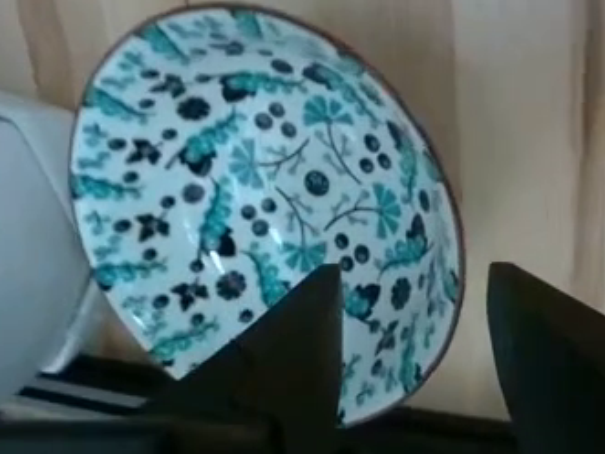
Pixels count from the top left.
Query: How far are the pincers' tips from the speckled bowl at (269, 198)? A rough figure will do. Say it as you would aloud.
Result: eleven centimetres
